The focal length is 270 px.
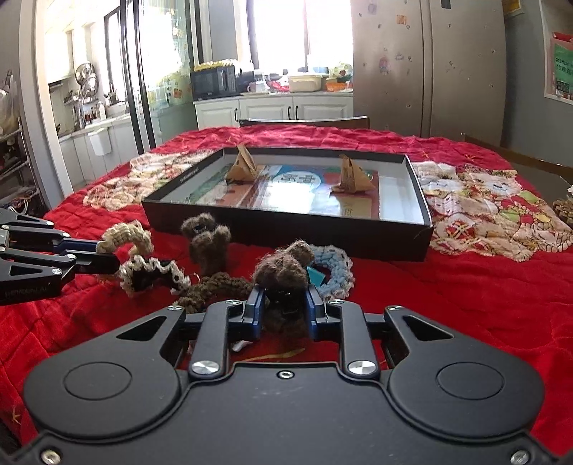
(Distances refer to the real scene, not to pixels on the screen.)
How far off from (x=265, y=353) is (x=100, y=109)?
4113 mm

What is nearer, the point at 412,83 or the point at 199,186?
the point at 199,186

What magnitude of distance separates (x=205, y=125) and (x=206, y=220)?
7.233 ft

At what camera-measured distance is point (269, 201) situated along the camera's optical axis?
1.130ft

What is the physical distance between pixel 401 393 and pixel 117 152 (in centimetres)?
317.7

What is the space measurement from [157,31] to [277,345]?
2.52m

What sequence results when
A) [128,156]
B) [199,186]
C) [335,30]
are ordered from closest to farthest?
[199,186] → [335,30] → [128,156]

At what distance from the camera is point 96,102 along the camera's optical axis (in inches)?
114.29

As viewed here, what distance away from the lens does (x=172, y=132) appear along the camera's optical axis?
82.16 inches

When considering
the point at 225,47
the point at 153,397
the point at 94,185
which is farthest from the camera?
the point at 225,47

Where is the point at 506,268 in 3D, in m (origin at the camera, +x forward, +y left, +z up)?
(0.201, -0.227, -0.044)

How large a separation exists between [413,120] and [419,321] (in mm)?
1507

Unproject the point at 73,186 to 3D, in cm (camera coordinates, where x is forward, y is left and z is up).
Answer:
(284.8, 296.7, 54.5)

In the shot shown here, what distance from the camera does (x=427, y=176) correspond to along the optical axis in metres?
0.40

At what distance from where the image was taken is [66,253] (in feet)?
0.53

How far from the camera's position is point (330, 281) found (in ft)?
0.69

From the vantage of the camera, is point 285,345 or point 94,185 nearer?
point 285,345

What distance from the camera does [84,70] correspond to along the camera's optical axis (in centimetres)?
252.5

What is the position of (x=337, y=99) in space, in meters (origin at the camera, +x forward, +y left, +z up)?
(1.708, -0.369, 0.883)

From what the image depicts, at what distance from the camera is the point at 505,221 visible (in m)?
0.27

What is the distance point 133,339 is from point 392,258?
0.22 metres

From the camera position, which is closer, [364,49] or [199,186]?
[199,186]

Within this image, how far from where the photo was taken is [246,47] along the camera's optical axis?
6.821 ft
